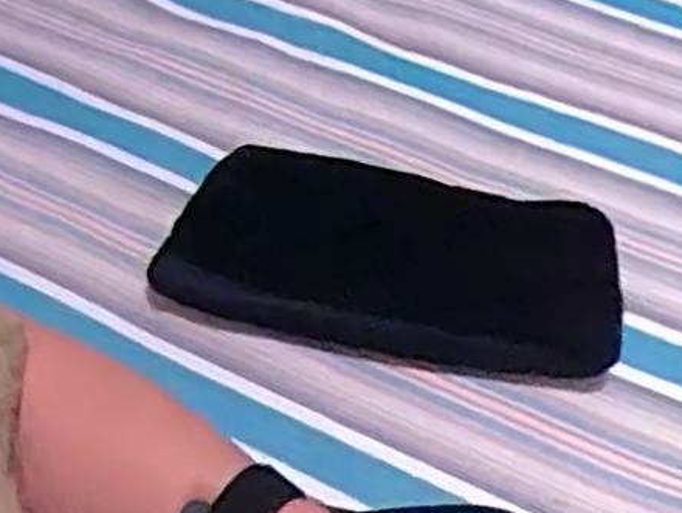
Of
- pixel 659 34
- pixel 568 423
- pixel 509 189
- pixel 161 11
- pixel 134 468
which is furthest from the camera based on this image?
pixel 161 11

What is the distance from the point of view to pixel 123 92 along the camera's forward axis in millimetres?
902

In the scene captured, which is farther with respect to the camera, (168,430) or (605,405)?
(605,405)

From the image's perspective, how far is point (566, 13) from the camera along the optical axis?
89.4cm

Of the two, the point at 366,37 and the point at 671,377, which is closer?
the point at 671,377

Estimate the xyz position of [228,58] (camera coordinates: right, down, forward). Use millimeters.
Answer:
(-98, -173, 906)

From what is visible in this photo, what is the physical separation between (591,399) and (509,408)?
2.03 inches

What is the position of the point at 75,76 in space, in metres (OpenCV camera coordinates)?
(-0.237, -0.160, 0.921)

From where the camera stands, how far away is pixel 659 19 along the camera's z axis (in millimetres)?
900

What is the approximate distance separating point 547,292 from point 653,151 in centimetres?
18.9

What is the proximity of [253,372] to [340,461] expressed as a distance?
0.086m

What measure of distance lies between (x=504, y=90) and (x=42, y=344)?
1.825ft

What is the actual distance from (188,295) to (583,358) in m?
0.265

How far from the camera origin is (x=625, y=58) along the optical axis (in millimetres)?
862

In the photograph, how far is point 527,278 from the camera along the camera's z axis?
0.706 metres

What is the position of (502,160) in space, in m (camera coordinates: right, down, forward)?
(0.124, -0.074, 0.805)

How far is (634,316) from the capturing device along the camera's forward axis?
2.279 ft

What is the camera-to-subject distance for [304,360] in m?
0.697

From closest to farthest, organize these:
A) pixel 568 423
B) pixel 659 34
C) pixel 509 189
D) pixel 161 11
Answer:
pixel 568 423 → pixel 509 189 → pixel 659 34 → pixel 161 11

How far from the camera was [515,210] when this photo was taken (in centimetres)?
73.1

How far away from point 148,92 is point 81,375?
526 millimetres

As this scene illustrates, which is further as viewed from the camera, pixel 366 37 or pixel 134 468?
pixel 366 37

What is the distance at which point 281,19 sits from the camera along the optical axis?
93.3 cm
